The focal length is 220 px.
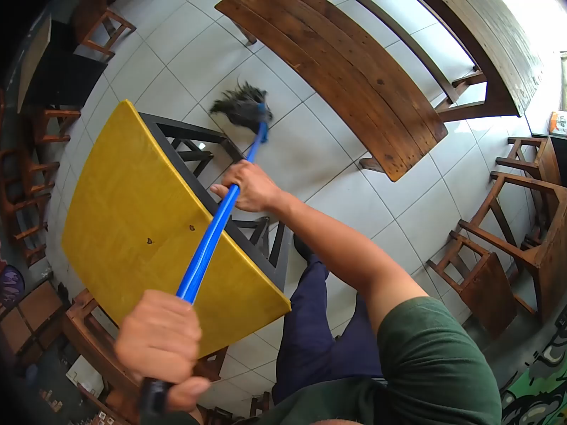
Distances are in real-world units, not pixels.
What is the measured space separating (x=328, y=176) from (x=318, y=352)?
2.720 ft

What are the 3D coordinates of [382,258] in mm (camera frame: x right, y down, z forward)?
(152, 70, 305)

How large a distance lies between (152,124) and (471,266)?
79.72 inches

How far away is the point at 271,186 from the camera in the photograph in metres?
0.41

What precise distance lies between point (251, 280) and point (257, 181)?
19.0cm

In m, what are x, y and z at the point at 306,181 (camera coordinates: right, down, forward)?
(0.116, -0.156, 1.101)

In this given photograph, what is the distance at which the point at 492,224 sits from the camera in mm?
879

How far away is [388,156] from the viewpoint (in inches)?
25.56

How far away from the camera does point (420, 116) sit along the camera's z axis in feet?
1.97

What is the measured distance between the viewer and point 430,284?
119.3cm

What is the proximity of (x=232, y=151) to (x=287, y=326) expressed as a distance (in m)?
0.85

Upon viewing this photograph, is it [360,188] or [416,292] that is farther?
[360,188]

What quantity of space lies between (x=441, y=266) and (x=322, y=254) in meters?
1.14

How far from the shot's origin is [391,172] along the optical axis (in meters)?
0.66

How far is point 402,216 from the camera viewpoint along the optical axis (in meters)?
1.13

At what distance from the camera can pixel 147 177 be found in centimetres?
37.2

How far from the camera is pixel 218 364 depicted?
112.3cm

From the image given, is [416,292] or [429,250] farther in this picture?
[429,250]

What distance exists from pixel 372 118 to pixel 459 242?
38.76 inches

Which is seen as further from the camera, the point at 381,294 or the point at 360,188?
the point at 360,188

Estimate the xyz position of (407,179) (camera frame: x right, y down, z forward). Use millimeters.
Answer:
(680, -188, 1056)
